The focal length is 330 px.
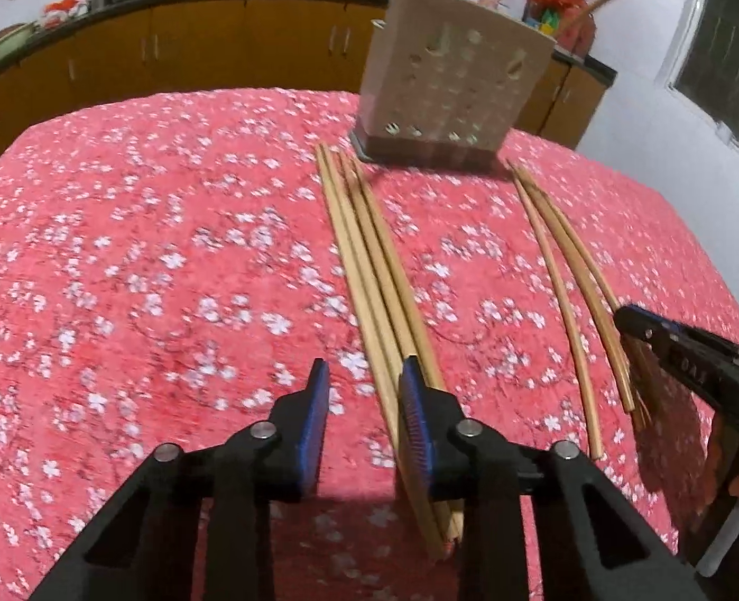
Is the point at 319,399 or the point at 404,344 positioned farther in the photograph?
the point at 404,344

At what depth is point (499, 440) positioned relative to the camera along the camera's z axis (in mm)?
72

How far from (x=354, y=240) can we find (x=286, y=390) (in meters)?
0.092

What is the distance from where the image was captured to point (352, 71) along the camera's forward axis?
109.8 centimetres

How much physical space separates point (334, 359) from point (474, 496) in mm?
92

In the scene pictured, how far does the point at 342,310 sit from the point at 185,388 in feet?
0.266

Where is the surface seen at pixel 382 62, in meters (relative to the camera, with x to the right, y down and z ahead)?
(0.009, -0.159, 0.176)

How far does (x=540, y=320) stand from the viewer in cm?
18.0

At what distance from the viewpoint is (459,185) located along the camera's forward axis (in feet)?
0.813

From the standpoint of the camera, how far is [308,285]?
0.526 feet

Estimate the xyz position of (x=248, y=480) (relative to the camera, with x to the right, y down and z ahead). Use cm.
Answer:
(-2.6, 4.0, 6.0)

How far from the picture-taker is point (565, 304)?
0.616 ft

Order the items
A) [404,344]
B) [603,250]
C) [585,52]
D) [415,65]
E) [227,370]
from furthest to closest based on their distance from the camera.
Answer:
[585,52] > [603,250] > [415,65] > [404,344] > [227,370]

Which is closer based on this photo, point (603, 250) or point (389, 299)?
point (389, 299)

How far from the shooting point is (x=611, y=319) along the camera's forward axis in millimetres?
195

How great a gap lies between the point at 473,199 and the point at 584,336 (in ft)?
0.439

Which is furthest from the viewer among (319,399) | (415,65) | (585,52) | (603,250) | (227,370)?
(585,52)

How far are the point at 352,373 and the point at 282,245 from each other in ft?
0.262

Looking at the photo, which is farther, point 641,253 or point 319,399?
point 641,253

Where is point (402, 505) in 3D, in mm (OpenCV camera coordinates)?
(13, 80, 109)

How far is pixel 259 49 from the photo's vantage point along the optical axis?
0.923m

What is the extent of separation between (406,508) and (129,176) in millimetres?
266

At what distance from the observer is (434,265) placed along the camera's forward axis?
0.186 m
